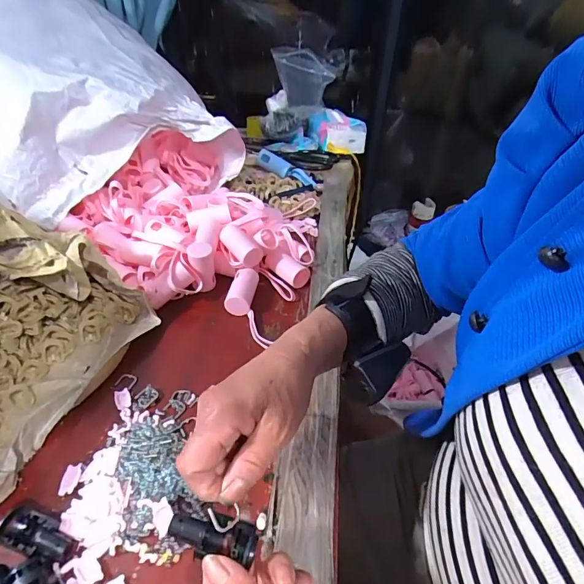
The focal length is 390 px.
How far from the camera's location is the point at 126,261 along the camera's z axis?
1.713ft

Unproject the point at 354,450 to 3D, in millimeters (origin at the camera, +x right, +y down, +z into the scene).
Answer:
(77, 194, 478)

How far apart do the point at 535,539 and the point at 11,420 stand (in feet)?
1.382

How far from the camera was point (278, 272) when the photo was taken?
21.18 inches

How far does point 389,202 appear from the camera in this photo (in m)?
1.617

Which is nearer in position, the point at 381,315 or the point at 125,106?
the point at 381,315

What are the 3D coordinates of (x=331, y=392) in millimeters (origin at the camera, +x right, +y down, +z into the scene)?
(38, 97, 378)

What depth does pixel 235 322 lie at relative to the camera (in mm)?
487

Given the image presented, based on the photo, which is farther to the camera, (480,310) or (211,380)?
(211,380)

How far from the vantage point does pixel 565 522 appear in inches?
6.32

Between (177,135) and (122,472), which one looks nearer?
(122,472)

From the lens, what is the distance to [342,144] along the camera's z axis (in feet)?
2.679

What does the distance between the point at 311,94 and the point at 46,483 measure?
0.897 meters

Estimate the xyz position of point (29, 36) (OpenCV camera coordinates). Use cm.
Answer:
(-38.6, -37.5, 57.6)

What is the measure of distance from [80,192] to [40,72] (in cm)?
15.8

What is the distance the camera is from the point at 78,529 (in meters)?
0.297

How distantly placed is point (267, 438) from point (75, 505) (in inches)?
7.44

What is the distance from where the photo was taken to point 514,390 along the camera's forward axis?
0.650 feet

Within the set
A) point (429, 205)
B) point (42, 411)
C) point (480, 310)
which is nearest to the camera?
point (480, 310)

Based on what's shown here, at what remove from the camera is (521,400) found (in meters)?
0.193

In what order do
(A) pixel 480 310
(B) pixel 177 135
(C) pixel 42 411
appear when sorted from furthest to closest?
(B) pixel 177 135 > (C) pixel 42 411 > (A) pixel 480 310

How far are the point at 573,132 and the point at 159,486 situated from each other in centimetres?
36.8

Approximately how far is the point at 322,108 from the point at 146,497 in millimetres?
840
